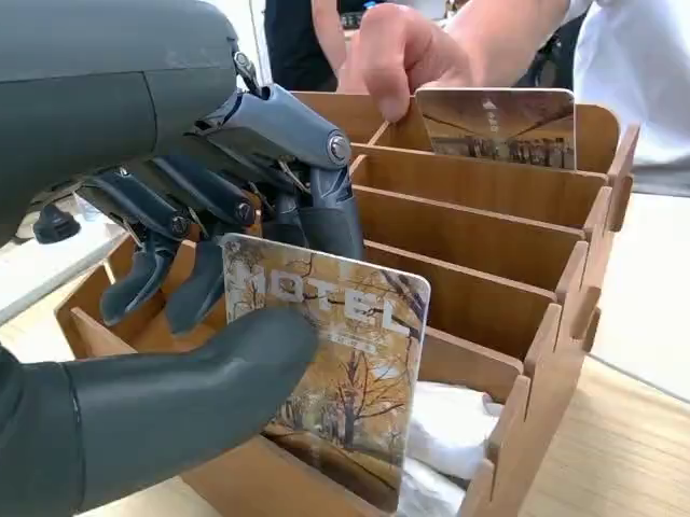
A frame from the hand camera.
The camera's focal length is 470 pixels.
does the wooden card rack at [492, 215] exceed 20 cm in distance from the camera nope
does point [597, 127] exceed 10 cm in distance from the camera yep
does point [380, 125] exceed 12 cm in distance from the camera yep
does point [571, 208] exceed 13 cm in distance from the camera yep
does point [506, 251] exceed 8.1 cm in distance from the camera yep
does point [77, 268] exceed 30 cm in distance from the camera yep
